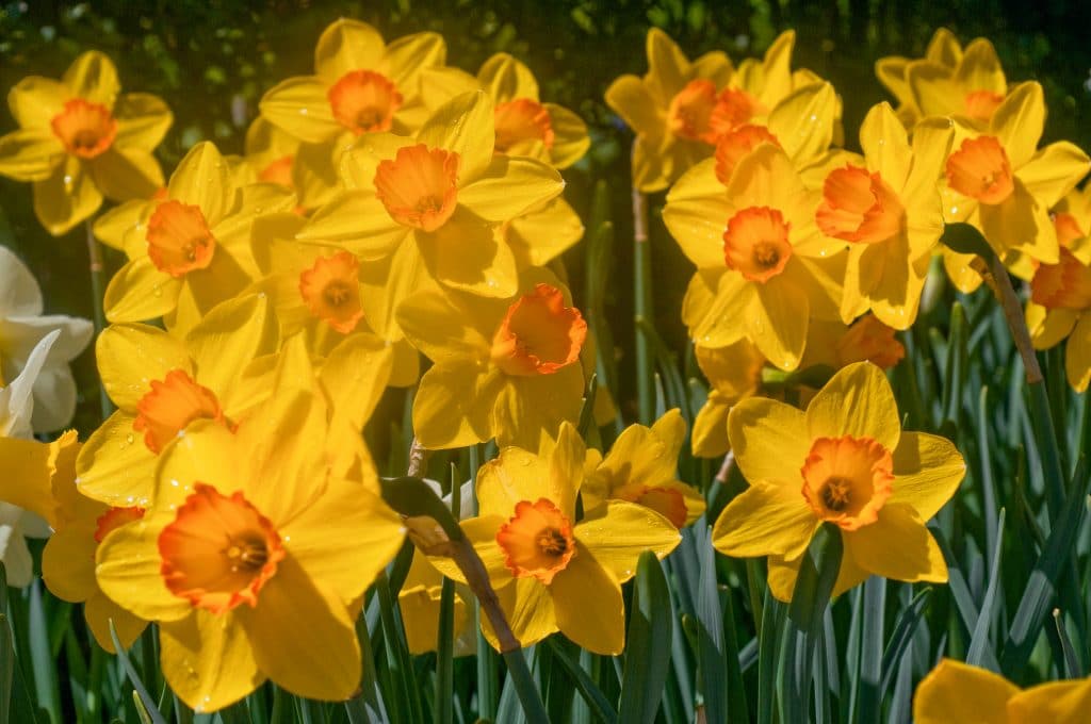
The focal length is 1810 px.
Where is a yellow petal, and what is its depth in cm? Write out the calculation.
Position in the image: (589, 604)
Opposite edges: (576, 543), (607, 655)
Size in pixels = sqrt((607 - 576)**2 + (655 - 543)**2) = 116 px
Actual size ~ 3.8 cm
Distance from the camera = focal length * actual size / size in pixels = 1810 * 3.8 / 116 = 59.3 cm
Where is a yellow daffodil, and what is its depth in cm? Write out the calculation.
Position in the image: (256, 556)
Opposite edges: (206, 711), (306, 393)
Size in pixels = sqrt((306 - 206)**2 + (711 - 393)**2) = 333 px
Actual size ~ 9.2 cm
Distance from the camera = focal length * actual size / size in pixels = 1810 * 9.2 / 333 = 50.0 cm
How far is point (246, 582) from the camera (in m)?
0.503
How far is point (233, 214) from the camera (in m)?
0.764
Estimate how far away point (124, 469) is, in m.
0.586
